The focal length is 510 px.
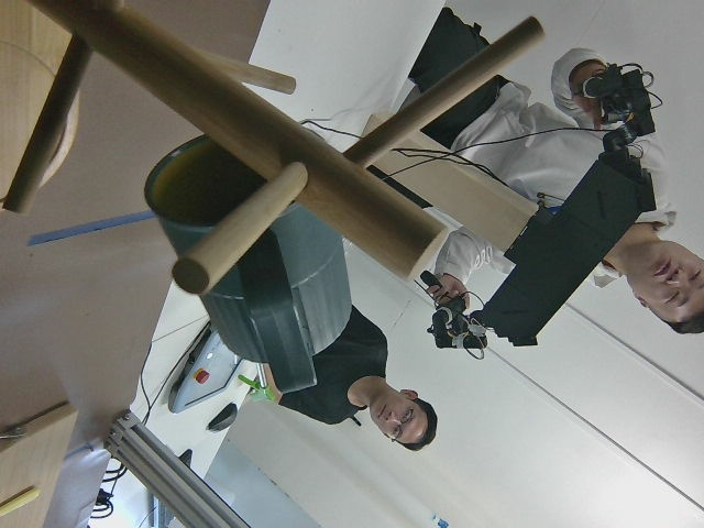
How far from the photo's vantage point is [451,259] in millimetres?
1514

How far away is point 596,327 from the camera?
2285mm

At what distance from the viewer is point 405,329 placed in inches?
109.27

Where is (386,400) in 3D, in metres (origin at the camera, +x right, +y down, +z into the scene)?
(0.127, 0.499, 1.905)

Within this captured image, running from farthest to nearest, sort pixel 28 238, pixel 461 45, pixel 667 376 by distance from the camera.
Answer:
pixel 667 376 > pixel 461 45 > pixel 28 238

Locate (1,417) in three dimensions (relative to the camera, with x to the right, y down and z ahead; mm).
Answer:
(-361, 155, 523)

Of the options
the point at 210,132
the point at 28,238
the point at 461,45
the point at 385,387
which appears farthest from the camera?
the point at 385,387

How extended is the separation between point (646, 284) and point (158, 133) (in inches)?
49.91

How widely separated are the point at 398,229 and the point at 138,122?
346 millimetres

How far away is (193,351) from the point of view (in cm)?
108.5

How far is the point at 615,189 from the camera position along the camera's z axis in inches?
36.29

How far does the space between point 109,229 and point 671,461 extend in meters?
2.58

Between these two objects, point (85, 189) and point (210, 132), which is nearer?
point (210, 132)

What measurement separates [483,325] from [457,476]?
6.352ft

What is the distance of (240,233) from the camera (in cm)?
12.8

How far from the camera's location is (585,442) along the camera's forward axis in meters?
2.43

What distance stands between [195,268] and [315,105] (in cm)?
81.8

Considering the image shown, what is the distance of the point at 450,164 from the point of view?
1.05m

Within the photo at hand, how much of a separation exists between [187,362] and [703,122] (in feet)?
6.66

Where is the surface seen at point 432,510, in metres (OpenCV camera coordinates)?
(0.434, 1.320, 2.765)

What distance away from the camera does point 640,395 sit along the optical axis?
7.416 feet

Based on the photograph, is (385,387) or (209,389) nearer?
(209,389)

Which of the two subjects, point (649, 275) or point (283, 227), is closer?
point (283, 227)
